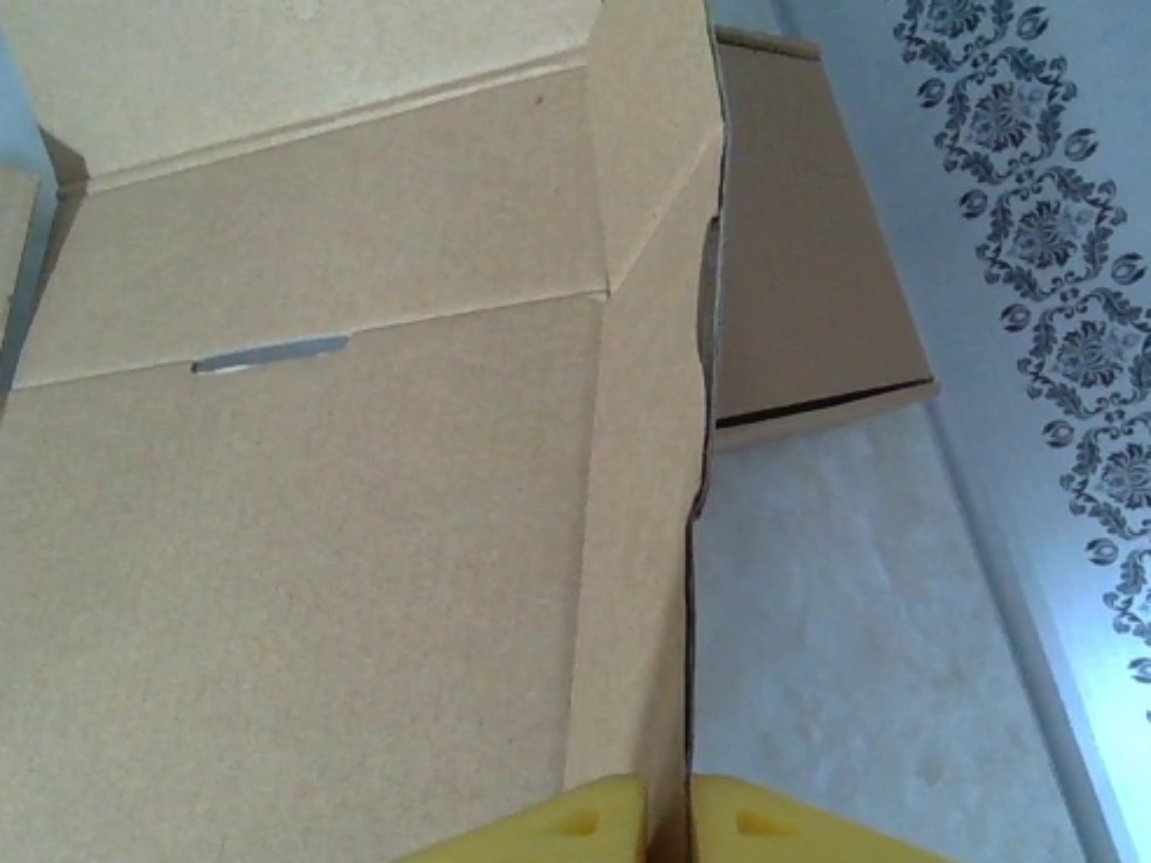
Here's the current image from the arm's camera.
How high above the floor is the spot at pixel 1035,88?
8.6 centimetres

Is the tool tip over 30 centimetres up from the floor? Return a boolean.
false

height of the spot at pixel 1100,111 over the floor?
10.7 centimetres

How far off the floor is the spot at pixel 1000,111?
6.8 centimetres

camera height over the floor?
25.9 centimetres

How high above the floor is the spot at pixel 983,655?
0.0 centimetres

